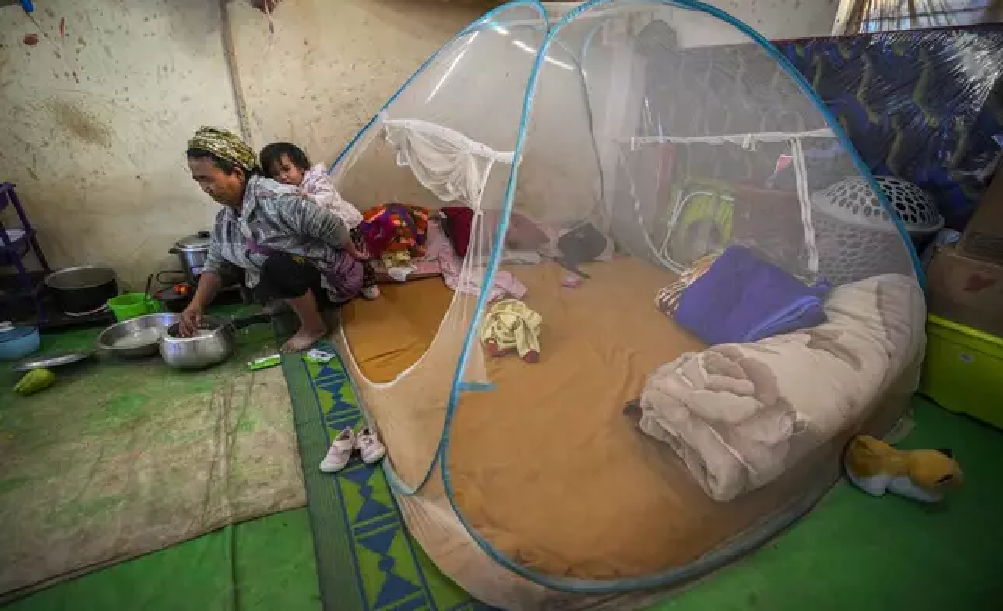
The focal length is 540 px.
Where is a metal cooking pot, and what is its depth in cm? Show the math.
Position in the image: (204, 342)
Opposite edges: (162, 357), (270, 318)
Size in pixels = √((270 − 162)² + (357 − 318)²) = 115 px
Real size ≈ 39.3 cm
Distance = focal length × real size ÷ size in pixels = 540 × 39.3 ÷ 115 = 184.5 cm
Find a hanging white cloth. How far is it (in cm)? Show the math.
Position in the image: (444, 159)
Opposite edges: (383, 127), (486, 181)
Size in pixels = √((486 − 383)² + (181 − 127)²) = 116 px
Real size ≈ 41.5 cm
Distance = focal length × real size ÷ size in pixels = 540 × 41.5 ÷ 116 = 193.2 cm
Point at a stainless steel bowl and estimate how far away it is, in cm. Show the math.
Position in the image: (136, 335)
Opposite edges: (100, 348), (179, 318)
Size in pixels = √((179 − 100)² + (348 − 318)²) = 85 px
Real size ≈ 31.7 cm
Distance = focal length × real size ÷ size in pixels = 540 × 31.7 ÷ 85 = 201.4 cm
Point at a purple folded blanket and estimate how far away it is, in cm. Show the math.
Position in the image: (748, 301)
Opposite edges: (679, 303), (824, 295)
Size in pixels = √((824 − 679)² + (303 − 295)²) = 145 px
Real size ≈ 45.0 cm
Distance = focal length × real size ÷ size in pixels = 540 × 45.0 ÷ 145 = 167.6 cm
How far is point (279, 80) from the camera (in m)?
2.35
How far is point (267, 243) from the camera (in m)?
1.85
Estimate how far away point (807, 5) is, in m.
2.19
